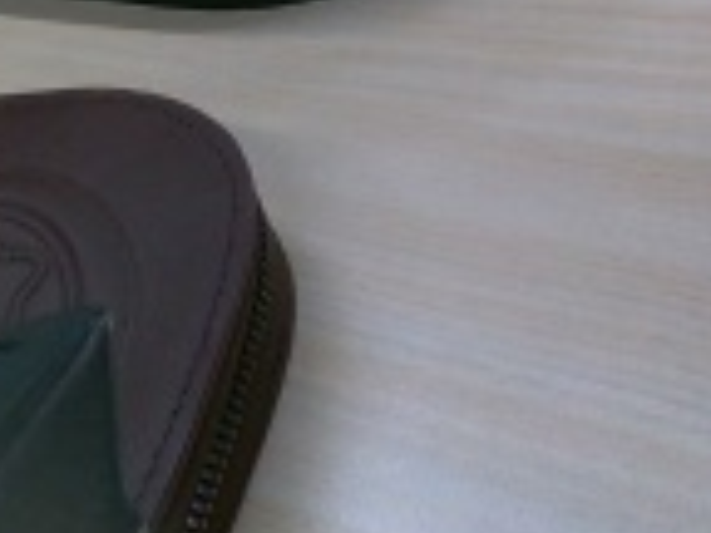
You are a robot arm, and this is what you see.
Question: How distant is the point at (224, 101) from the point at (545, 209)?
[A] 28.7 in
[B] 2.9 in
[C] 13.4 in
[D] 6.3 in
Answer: B

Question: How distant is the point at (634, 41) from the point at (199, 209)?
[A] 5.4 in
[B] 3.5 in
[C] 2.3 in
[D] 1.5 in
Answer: B

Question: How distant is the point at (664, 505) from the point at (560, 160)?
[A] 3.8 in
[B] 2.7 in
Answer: B

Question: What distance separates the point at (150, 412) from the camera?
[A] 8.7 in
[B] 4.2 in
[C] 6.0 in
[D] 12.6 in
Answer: C

